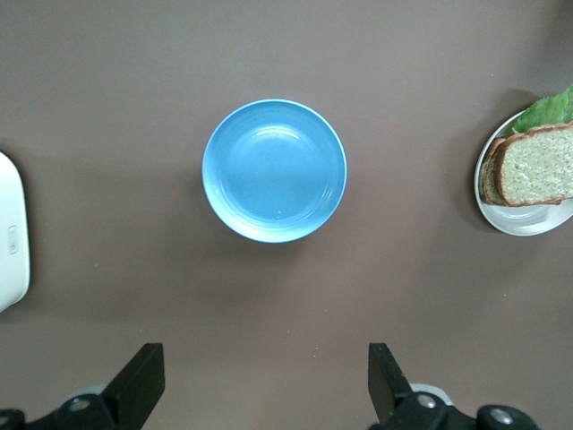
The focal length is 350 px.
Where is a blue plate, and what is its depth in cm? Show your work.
Location: (275, 160)
Edges: (202, 171), (346, 171)
Size in the image = 346 - 202 = 144 px
Physical size ≈ 19.8 cm
Distance = focal length * physical size / size in the image = 350 * 19.8 / 144 = 48.1 cm
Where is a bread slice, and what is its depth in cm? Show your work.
Location: (534, 159)
Edges: (531, 128), (536, 203)
Size in the image = sqrt((536 - 531)^2 + (203 - 128)^2) = 75 px
Physical size ≈ 11.0 cm
Distance = focal length * physical size / size in the image = 350 * 11.0 / 75 = 51.3 cm
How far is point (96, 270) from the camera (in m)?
0.52
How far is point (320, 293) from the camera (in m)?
0.57
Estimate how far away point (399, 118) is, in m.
0.50
